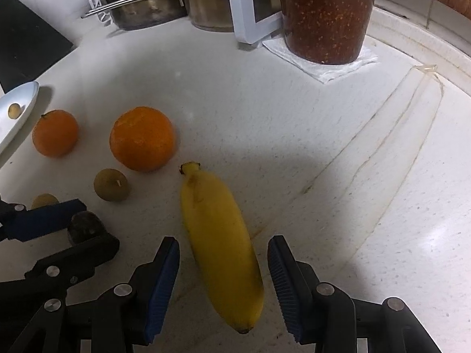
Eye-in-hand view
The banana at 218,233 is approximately 0.03 m in width.
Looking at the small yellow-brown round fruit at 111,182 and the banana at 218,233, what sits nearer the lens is the banana.
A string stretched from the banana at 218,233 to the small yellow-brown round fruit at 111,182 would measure 0.08 m.
